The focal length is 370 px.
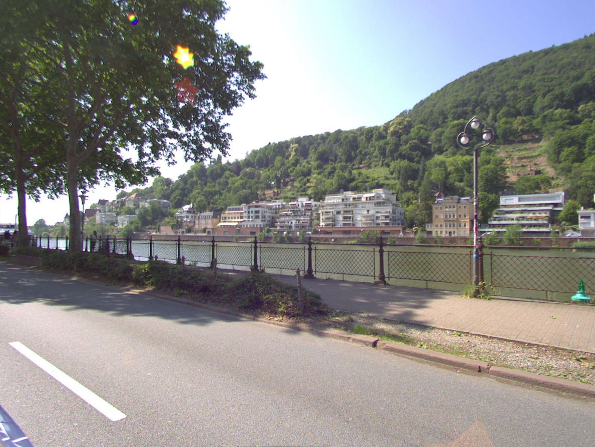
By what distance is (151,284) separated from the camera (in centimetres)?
1014

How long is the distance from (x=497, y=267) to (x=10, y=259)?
1008 inches

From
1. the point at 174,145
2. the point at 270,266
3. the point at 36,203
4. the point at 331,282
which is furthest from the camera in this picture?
the point at 36,203

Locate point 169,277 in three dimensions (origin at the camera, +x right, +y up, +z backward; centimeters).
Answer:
(-338, -138, -967)

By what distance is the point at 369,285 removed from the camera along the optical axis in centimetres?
1037

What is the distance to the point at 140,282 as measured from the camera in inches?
416

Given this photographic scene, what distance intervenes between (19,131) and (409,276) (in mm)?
28241

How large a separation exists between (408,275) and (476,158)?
3.23m

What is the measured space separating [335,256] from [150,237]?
36.2ft

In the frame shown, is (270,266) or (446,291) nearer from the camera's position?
(446,291)

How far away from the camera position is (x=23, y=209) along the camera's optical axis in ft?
84.8

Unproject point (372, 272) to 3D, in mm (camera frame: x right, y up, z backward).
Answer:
(2087, -1338, -10470)

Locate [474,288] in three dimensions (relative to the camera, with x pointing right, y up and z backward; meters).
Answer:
(3.89, -1.38, -8.32)

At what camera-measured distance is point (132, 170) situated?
29.5 m

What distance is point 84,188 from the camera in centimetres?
3796

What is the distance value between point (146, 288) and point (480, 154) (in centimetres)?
898

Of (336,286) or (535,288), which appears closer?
(535,288)

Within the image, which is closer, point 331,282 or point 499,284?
point 499,284

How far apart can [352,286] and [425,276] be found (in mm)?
1877

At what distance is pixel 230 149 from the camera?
22190 millimetres

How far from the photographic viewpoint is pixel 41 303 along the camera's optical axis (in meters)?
7.84

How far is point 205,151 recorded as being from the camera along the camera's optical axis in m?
23.1

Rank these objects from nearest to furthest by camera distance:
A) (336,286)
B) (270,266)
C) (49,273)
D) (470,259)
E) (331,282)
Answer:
(470,259), (336,286), (331,282), (270,266), (49,273)
